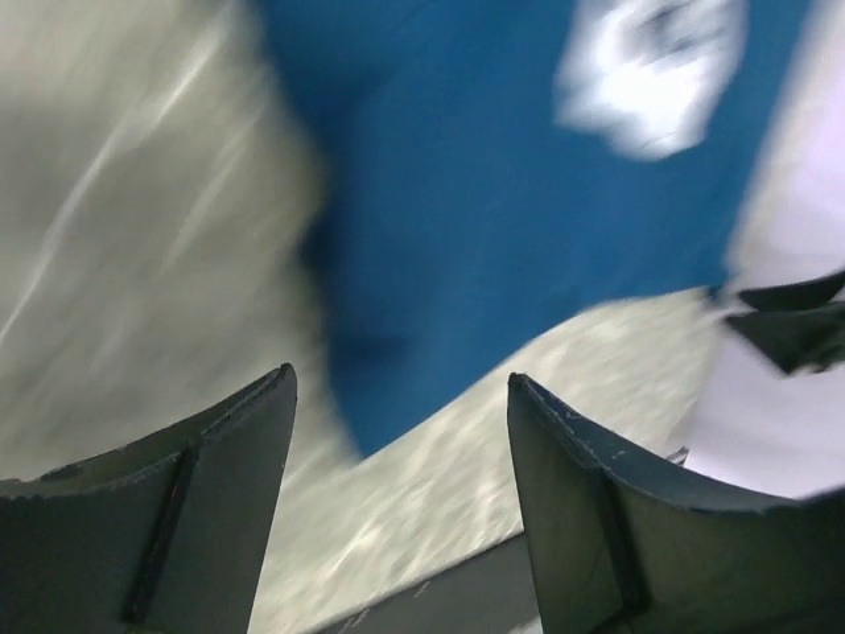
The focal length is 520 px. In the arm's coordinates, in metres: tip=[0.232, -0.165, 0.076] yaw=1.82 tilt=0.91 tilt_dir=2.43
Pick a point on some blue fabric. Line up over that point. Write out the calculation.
Blue fabric: at (479, 221)
Where the gripper would land: (282, 320)
Error right in the image ≈ 0.098 m
Error up in the image ≈ 0.023 m
Image right, in the arm's axes = (cos(yaw), sin(yaw)) = (cos(1.82), sin(1.82)) = (-0.247, 0.969)
Image up, in the arm's axes = (-sin(yaw), cos(yaw)) = (-0.969, -0.247)
Move = error right × image right + error up × image up = 0.098 × (-0.247, 0.969) + 0.023 × (-0.969, -0.247) = (-0.046, 0.089) m
Goal = tip + move = (0.232, -0.165) + (-0.046, 0.089) = (0.186, -0.076) m
Length of the move = √((-0.046)² + 0.089²) = 0.100 m
Lined up before moving (within 0.02 m)? 0.100 ≥ 0.02, so no
